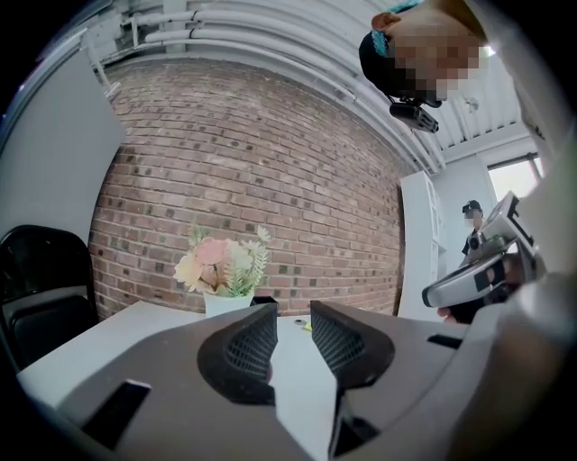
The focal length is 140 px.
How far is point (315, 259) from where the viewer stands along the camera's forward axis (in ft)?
2.330

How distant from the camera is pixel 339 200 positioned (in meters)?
0.819

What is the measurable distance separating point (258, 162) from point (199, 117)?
450 mm

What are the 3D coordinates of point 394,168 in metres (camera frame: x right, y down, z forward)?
(1.157, -0.702, 1.218)

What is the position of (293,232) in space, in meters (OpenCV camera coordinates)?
(0.017, 0.005, 0.678)

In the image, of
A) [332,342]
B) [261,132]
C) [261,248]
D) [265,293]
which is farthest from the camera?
[261,132]

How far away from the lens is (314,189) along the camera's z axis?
2.470 feet

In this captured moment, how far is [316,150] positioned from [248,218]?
0.619 m

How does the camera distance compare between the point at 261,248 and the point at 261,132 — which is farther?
the point at 261,132

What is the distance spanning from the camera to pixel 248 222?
59.9 centimetres

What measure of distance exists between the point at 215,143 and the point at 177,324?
804 mm

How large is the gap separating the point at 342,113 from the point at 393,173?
2.646ft

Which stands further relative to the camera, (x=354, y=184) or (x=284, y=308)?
(x=354, y=184)

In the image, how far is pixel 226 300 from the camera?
162 millimetres

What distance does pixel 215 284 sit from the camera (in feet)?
0.526

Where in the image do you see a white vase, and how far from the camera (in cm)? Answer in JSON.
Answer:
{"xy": [225, 302], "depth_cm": 16.2}

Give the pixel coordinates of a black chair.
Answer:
(44, 279)

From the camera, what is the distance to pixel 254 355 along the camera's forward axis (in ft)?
0.240

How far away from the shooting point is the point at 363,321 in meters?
0.064
